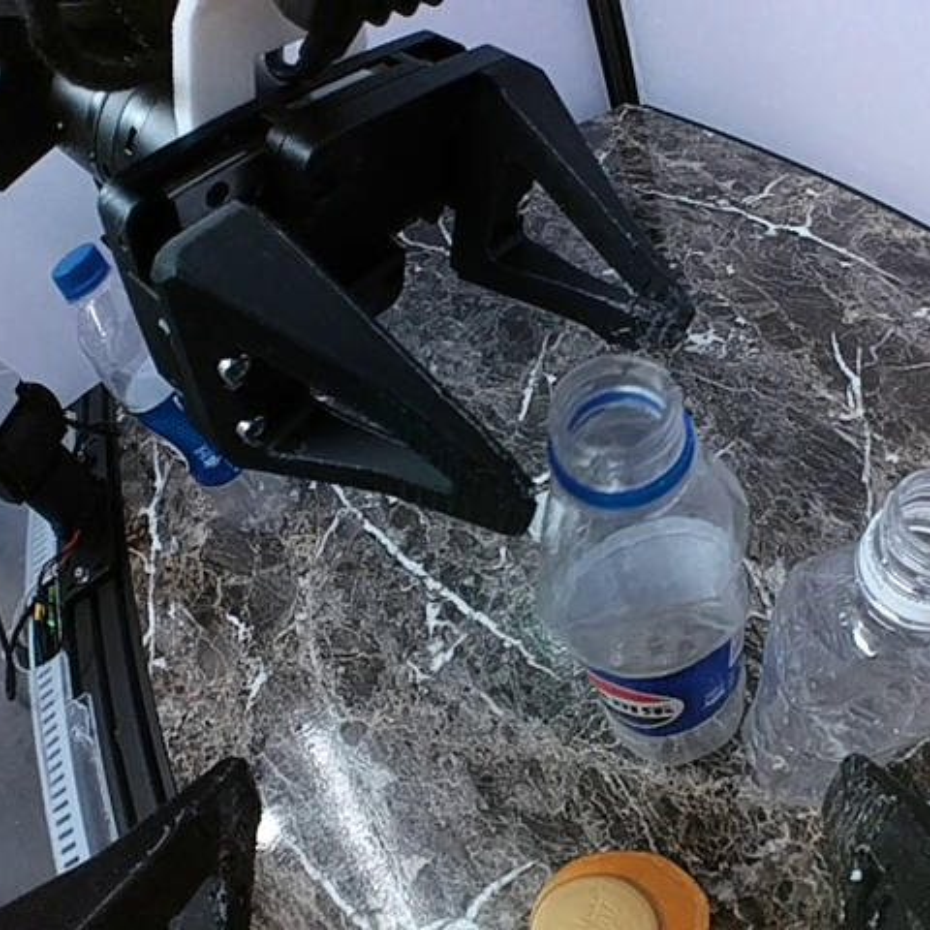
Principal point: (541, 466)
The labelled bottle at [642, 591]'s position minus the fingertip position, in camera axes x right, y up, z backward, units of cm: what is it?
[2.5, 2.1, -7.0]
